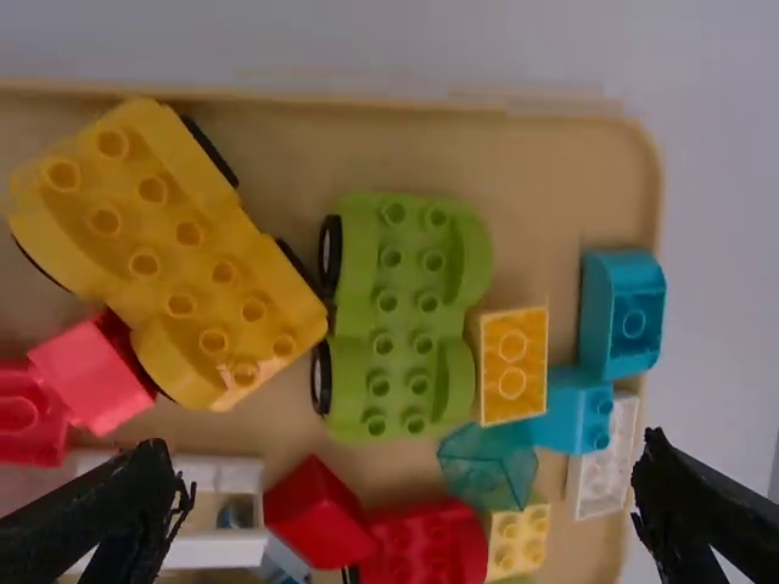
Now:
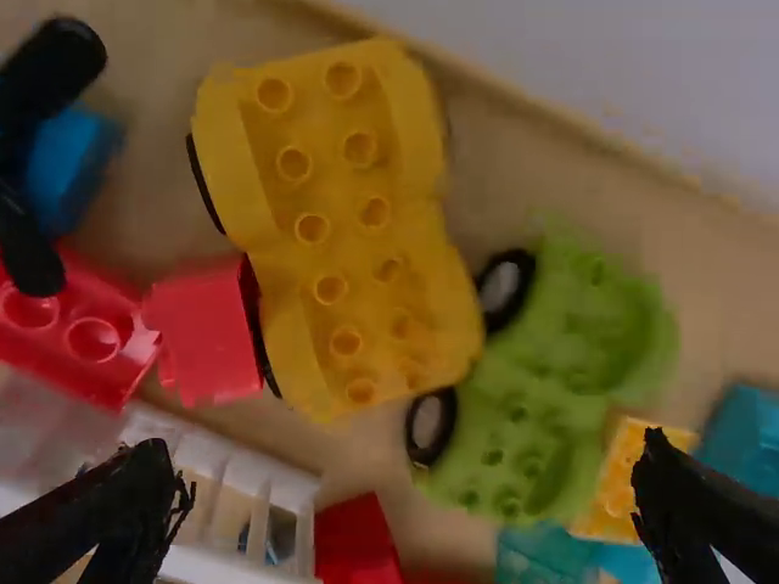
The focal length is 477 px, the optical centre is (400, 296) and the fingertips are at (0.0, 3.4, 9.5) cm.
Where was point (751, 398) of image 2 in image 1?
[597, 260]
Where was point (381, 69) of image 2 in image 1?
[139, 126]
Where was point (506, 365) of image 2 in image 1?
[357, 310]
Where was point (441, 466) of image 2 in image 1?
[336, 410]
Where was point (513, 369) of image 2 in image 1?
[365, 311]
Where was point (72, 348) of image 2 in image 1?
[2, 428]
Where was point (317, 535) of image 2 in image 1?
[276, 505]
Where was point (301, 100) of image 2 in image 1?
[88, 171]
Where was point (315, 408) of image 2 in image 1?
[211, 402]
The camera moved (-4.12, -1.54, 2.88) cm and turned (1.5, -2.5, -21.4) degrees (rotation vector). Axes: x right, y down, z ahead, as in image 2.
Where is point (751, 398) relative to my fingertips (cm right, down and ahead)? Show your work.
Match in image 1: (597, 260)
Lens distortion: small
With the camera's turn undone = (597, 260) rotated by (-1.5, 2.5, 21.4) degrees = (619, 351)
Parallax in x = 619 - 751 = -132 px
Pixels from centre = 619 - 400 = 219 px
Depth = (focal length * move right - pixels from centre * move ahead) / parallax = (477 * (-4.12) - 219 * 2.88) / (-132) = (-1965.24 - 630.72) / (-132) = -2595.96 / (-132) = 19.7 cm
Right of the camera ~ 14.7 cm
Down from the camera ~ 4.3 cm
Offset = (right, down, depth) - fingertips = (14.7, 4.3, 19.7) - (0.0, 3.4, 9.5) = (14.7, 0.9, 10.2) cm
Between the fingers? no
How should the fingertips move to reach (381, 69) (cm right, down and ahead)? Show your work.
Match in image 1: (139, 126)
Lens distortion: small
With the camera's turn undone = (139, 126) rotated by (-1.5, 2.5, 21.4) degrees = (242, 66)
Parallax in x = 242 - 381 = -139 px
Pixels from centre = 242 - 400 = -158 px
Depth = (focal length * move right - pixels from centre * move ahead) / parallax = (477 * (-4.12) - (-158) * 2.88) / (-139) = (-1965.24 - (-455.04)) / (-139) = -1510.2 / (-139) = 10.9 cm
Right of the camera = (x - centre x) * depth / focal length = (381 - 400) * 10.9 / 477 = -0.4 cm
Down from the camera = (y - centre y) * depth / focal length = (69 - 296) * 10.9 / 477 = -5.2 cm
Offset = (right, down, depth) - fingertips = (-0.4, -5.2, 10.9) - (0.0, 3.4, 9.5) = (-0.4, -8.6, 1.4) cm
Between the fingers? no
